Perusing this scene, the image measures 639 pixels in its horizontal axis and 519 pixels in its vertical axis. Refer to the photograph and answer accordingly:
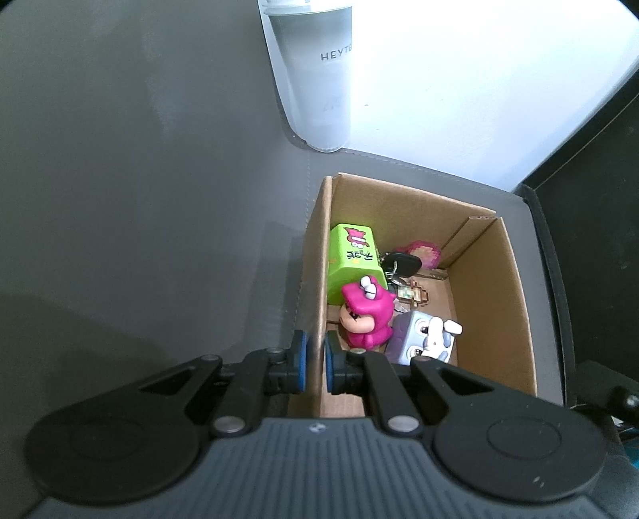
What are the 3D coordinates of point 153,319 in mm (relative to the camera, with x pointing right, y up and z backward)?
(-90, -26, -134)

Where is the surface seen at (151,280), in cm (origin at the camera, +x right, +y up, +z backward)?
(-8.9, -0.6, -13.2)

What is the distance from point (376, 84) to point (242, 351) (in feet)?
1.035

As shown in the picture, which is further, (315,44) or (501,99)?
(501,99)

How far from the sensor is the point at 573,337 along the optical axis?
0.273 meters

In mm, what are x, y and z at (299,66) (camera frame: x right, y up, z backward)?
(-26, 193, -236)

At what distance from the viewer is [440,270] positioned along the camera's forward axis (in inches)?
10.93

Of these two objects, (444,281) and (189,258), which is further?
(444,281)

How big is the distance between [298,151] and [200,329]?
238 mm

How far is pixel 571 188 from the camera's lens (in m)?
0.316

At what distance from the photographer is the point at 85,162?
0.081 m

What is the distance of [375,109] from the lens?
12.90 inches

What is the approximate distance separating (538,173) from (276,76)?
1.298ft

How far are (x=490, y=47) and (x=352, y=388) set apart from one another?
0.358 metres

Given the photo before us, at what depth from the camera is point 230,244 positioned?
0.210 meters

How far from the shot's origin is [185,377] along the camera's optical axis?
0.081m

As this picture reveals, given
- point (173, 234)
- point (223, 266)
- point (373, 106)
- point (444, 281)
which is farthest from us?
point (373, 106)

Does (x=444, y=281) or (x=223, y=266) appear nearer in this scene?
(x=223, y=266)

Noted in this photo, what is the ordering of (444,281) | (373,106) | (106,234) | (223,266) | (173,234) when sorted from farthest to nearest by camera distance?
(373,106)
(444,281)
(223,266)
(173,234)
(106,234)

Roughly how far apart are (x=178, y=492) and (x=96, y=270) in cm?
9.9

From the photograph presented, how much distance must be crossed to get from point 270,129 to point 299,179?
0.211 feet

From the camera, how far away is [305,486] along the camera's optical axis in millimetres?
42

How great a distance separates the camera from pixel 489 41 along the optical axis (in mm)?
216
